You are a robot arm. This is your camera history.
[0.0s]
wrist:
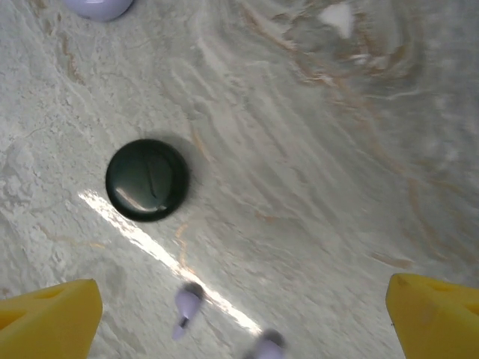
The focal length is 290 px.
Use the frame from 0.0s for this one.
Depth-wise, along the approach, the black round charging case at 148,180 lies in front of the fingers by 8.1 cm.
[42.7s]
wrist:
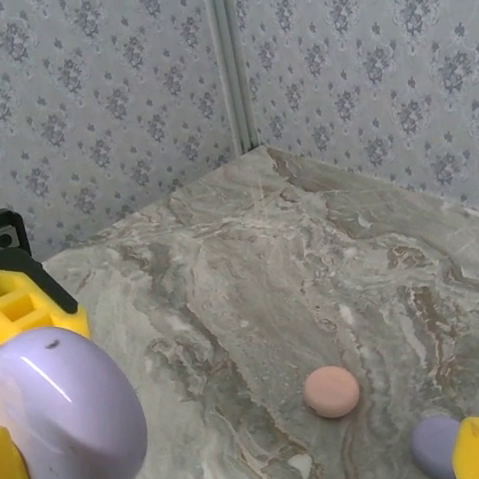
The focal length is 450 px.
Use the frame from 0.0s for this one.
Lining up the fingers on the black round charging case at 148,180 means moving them 5.3 cm left and 0.1 cm up.
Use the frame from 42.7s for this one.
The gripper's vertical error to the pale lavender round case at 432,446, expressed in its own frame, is 19.2 cm down.
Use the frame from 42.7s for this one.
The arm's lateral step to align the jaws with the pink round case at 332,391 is 9.0 cm right.
